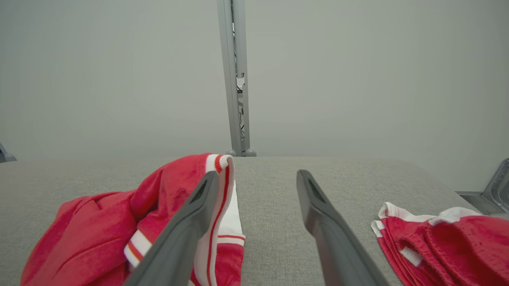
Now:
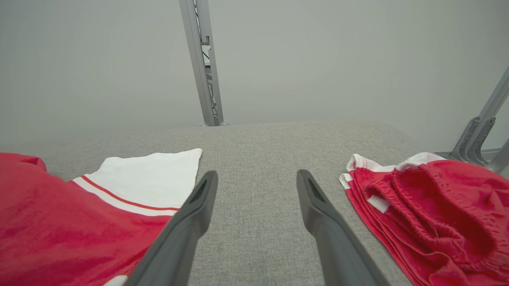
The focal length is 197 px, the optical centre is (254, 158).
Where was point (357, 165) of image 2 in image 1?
[389, 214]
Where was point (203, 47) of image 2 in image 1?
[238, 82]
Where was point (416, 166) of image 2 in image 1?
[449, 223]
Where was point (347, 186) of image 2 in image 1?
[379, 234]
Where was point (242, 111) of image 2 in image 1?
[268, 140]
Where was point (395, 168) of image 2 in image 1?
[428, 222]
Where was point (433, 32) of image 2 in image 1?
[462, 75]
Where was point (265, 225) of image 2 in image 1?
[301, 268]
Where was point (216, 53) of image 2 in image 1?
[249, 87]
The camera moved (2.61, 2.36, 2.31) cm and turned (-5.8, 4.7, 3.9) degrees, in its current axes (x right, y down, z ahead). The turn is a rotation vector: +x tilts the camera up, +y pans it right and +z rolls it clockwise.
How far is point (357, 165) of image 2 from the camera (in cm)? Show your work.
Same point in image 1: (389, 214)
Lens distortion: small
Without the rotation = (389, 214) rotated by (5.8, -4.7, -3.9) degrees = (367, 183)
Disparity in y = 183 - 165 = 18 px
Pixels from centre = 183 - 158 = 25 px
Depth = (focal length · move down - pixels from centre · move ahead) / disparity = (197 · 2.36 - 25 · 2.31) / 18 = (464.92 - 57.75) / 18 = 407.17 / 18 = 22.6 cm
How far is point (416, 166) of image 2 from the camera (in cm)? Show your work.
Same point in image 1: (449, 223)
Lens distortion: too large to triangulate
Estimated depth ≈ 18.2 cm
